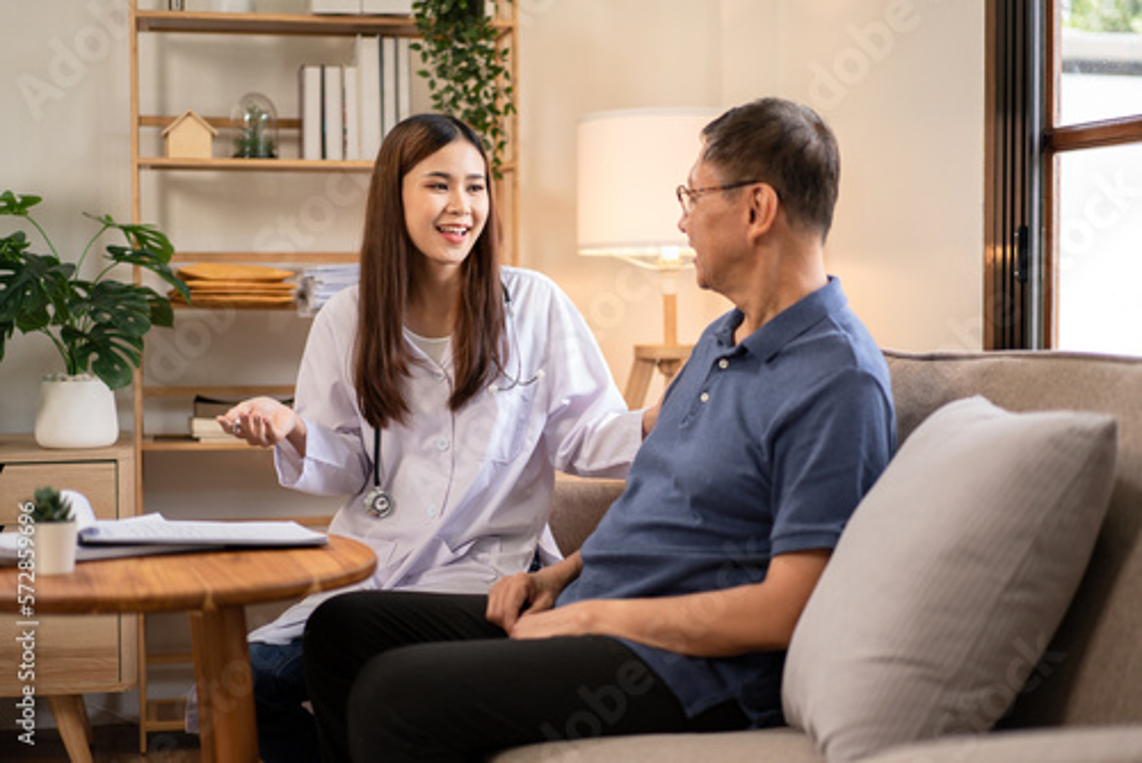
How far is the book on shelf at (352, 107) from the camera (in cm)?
343.9
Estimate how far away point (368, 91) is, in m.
3.438
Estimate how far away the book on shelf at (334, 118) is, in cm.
343.4
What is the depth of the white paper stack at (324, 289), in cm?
322.1
